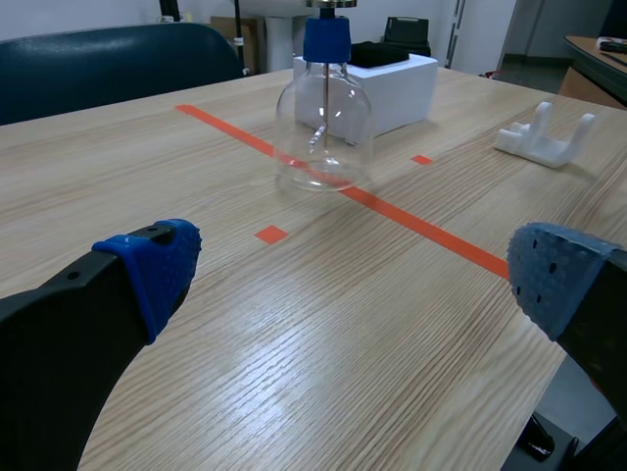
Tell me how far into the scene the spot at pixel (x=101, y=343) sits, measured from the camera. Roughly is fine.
about 7 cm
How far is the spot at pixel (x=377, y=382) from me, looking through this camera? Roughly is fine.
about 21 cm
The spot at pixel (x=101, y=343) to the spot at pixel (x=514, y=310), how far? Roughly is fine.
about 25 cm
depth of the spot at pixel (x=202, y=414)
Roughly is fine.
about 19 cm
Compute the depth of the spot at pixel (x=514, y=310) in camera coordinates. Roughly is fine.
about 25 cm
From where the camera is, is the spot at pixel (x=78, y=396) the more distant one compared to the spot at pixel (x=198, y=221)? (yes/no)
no
